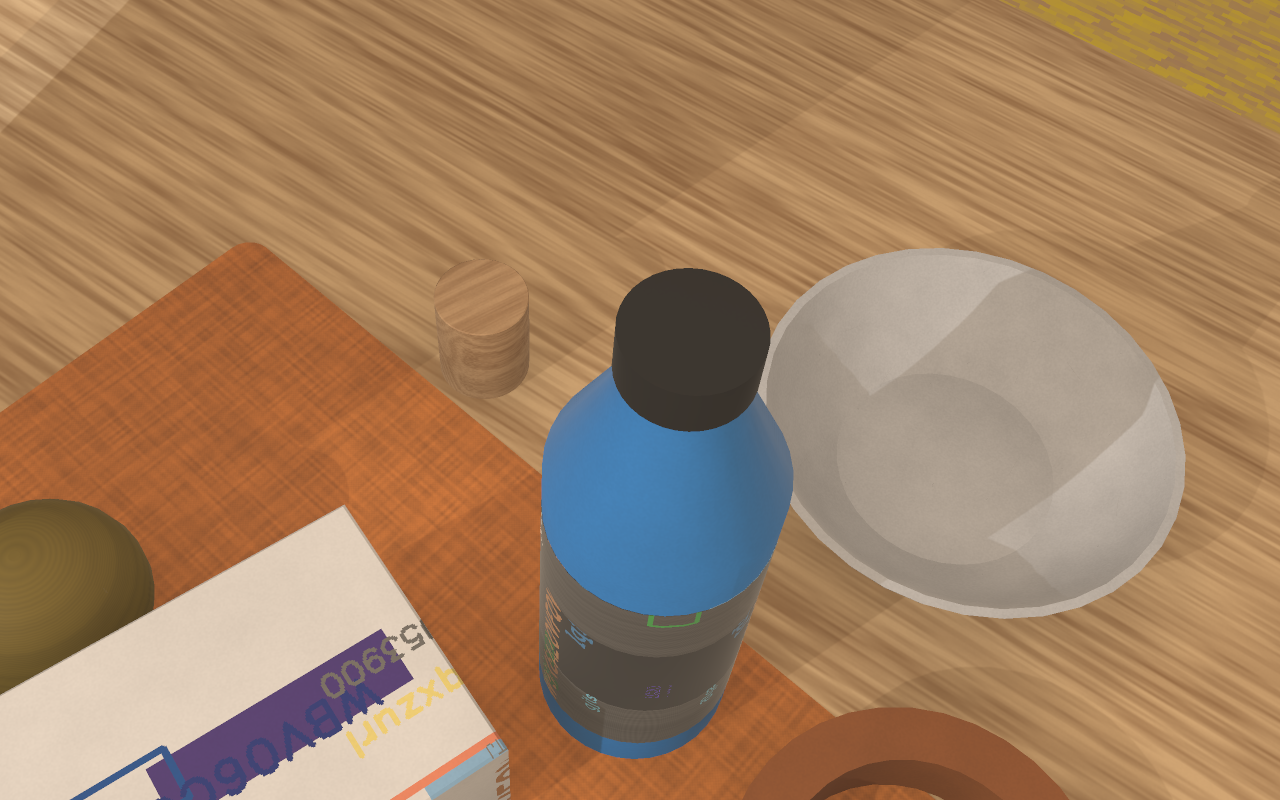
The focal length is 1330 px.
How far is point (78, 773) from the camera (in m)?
0.319
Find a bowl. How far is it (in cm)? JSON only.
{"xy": [974, 433], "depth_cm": 45.4}
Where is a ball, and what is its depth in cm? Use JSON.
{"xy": [64, 583], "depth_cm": 35.0}
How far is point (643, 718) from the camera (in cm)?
35.9
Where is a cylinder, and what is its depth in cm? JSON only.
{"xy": [482, 328], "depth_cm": 42.1}
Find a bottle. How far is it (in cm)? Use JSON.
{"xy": [659, 517], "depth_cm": 27.5}
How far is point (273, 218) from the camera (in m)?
0.487
